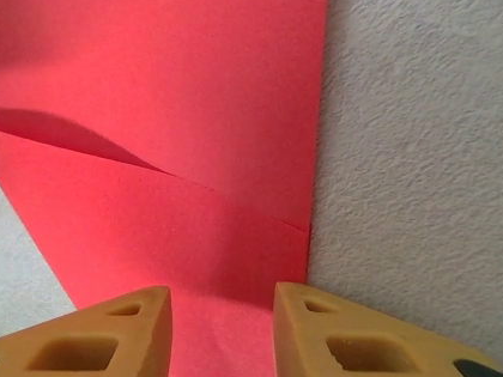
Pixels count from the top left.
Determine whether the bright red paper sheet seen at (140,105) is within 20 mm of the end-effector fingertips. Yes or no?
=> no
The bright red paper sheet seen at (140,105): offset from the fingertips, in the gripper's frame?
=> 19 mm left, 32 mm up, 27 mm forward
